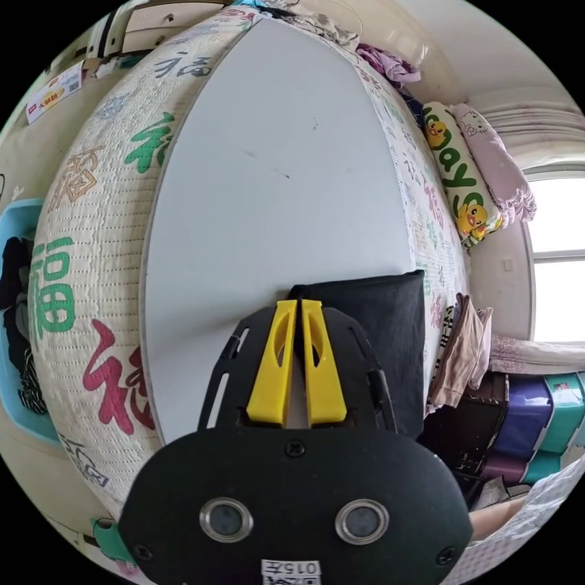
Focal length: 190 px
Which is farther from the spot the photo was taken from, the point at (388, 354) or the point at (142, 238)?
The point at (388, 354)
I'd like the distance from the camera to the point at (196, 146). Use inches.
7 inches
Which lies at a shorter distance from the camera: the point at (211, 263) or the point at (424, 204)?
The point at (211, 263)
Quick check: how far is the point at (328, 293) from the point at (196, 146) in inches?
9 inches
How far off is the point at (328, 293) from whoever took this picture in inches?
9 inches
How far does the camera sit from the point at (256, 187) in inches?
8 inches
